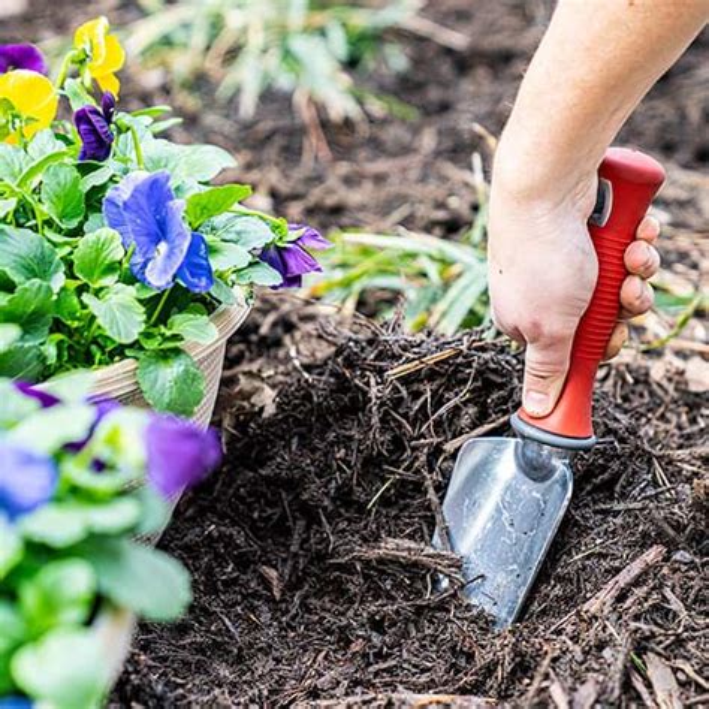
**Question:** What's the depth to point column 605, row 234? Use a full sentence.
**Answer:** From the lens, point column 605, row 234 is about 35.2 inches away.

**Question:** I'd like the distance from the camera to the garden trowel @ column 543, row 449. Use a full sentence.
**Answer:** Measured from the camera, the garden trowel @ column 543, row 449 is 37.1 inches away.

**Question:** Using depth, how far is the red trowel handle @ column 603, row 307 from the wood chip @ column 624, row 581? Use a full sentence.
**Answer:** The straight-line distance between the red trowel handle @ column 603, row 307 and the wood chip @ column 624, row 581 is 5.2 inches.

